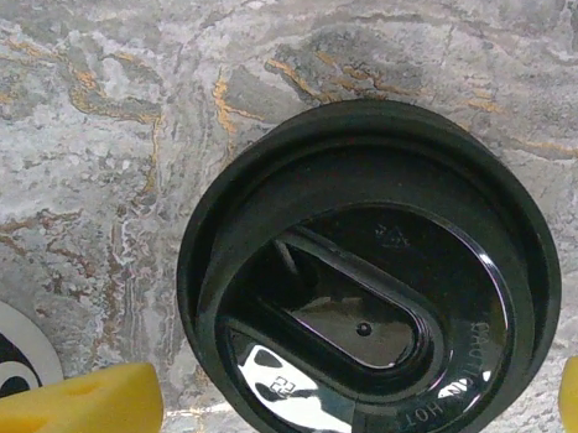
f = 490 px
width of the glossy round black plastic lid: 3.2 inches
